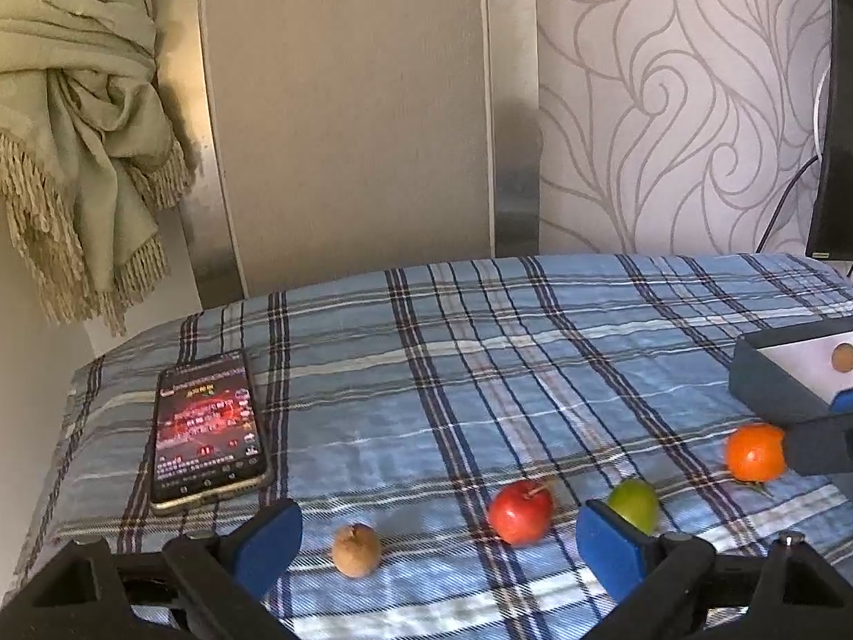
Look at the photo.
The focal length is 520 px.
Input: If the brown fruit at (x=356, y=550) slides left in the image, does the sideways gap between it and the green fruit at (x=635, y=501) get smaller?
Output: no
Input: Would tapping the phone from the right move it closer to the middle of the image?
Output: no
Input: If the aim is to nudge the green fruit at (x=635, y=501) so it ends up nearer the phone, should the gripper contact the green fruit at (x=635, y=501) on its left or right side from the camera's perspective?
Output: right
